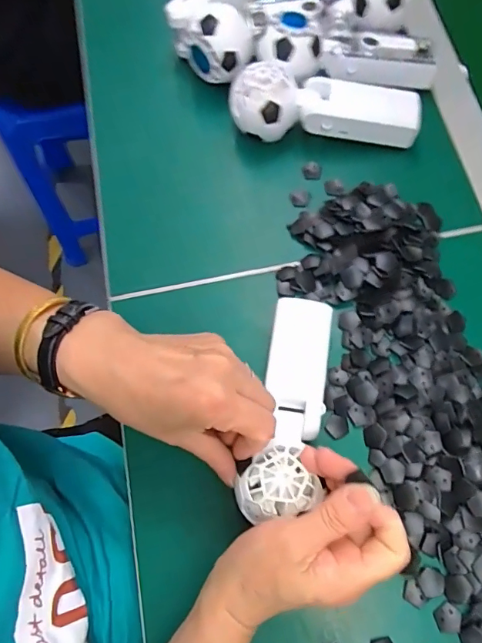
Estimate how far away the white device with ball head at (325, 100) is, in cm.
41.4
